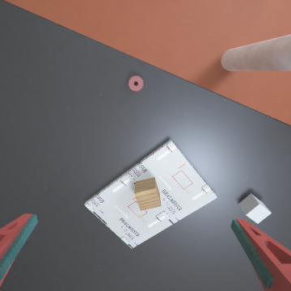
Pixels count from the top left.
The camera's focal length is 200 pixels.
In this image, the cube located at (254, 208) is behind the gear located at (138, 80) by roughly 6 cm.
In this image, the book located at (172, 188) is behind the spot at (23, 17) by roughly 9 cm.
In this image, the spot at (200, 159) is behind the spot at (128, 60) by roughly 6 cm.
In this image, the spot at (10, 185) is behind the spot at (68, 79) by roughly 7 cm.
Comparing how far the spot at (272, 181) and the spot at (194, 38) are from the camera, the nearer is the spot at (272, 181).
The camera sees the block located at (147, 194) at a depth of 33 cm.
